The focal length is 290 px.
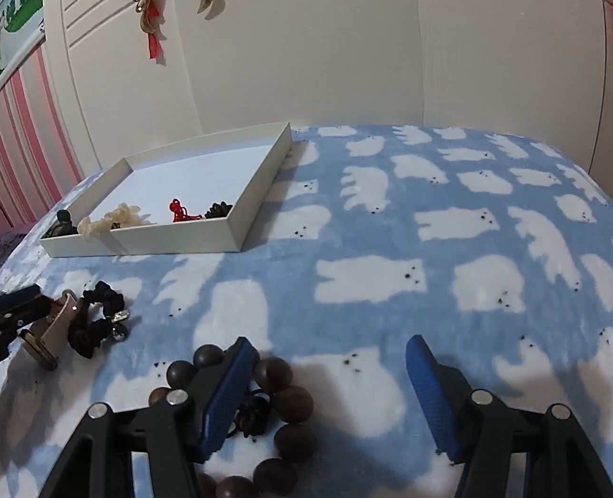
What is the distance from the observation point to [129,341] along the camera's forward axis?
17.4cm

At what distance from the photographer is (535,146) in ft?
1.087

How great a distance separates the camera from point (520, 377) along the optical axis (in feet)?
0.369

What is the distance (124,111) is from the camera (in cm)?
47.4

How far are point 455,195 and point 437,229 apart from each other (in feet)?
0.193

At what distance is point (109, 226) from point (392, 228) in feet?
0.889

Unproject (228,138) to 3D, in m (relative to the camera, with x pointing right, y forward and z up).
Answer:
(-0.120, 0.410, 0.168)

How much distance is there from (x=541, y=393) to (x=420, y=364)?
3.44 inches

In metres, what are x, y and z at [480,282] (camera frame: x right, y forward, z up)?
(0.115, 0.168, -0.021)

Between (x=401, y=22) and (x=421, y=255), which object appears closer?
(x=421, y=255)

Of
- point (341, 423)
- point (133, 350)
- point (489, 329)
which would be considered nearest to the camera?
point (341, 423)

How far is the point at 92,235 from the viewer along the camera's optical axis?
24.5cm

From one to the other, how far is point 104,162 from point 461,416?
766mm

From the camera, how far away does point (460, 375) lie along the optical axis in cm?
8.1

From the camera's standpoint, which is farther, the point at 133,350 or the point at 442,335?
the point at 133,350

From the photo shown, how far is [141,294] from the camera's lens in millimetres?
211

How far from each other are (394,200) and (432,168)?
82 mm

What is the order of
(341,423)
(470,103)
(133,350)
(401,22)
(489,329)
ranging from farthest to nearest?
1. (470,103)
2. (401,22)
3. (133,350)
4. (489,329)
5. (341,423)

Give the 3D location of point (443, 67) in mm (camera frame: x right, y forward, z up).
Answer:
(221, 377, 308)

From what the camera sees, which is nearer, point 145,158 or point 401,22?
point 401,22

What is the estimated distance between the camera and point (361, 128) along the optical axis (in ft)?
1.379

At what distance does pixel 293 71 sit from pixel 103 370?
472mm

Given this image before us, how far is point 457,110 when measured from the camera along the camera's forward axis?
421 millimetres
